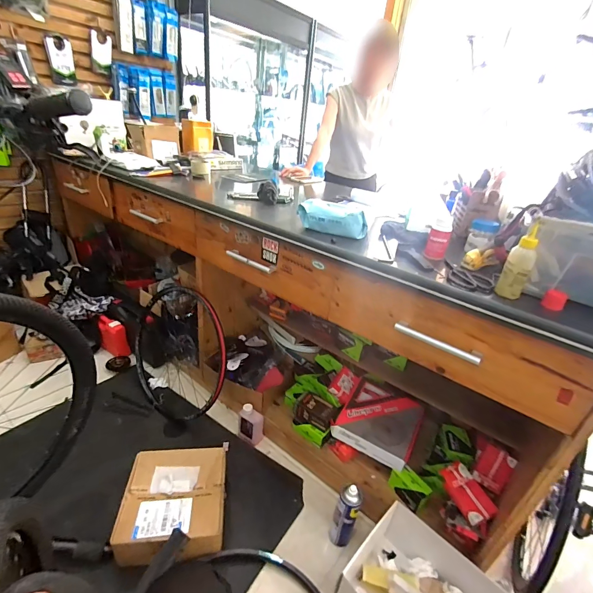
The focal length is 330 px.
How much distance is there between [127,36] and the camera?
1931mm

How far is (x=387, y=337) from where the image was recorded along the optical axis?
0.818 meters

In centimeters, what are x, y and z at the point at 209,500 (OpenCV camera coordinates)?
(-25.4, 59.9, 98.1)

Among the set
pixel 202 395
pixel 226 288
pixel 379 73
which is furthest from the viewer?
pixel 379 73

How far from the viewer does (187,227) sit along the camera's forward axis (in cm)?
121.0

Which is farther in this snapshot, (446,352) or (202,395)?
(202,395)

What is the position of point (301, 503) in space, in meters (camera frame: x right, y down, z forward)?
(0.015, 0.681, 1.099)

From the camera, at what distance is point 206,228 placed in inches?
45.09

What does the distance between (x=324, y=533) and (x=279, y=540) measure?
146mm

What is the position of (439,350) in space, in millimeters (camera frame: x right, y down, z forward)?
(313, 117, 730)

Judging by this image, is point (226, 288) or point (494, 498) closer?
point (494, 498)

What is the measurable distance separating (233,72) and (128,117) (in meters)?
0.866

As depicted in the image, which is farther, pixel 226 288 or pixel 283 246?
pixel 226 288

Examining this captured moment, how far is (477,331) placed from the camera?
675mm

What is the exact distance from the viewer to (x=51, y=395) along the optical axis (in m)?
1.468

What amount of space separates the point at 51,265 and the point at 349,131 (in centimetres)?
178.3

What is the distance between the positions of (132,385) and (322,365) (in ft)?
2.791

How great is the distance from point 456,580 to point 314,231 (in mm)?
1011

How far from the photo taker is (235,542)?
970 millimetres

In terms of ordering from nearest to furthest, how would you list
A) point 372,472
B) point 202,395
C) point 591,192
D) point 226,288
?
point 591,192, point 372,472, point 202,395, point 226,288

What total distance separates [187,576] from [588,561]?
4.259 ft

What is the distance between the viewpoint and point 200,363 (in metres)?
1.426

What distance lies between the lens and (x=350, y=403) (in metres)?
1.198
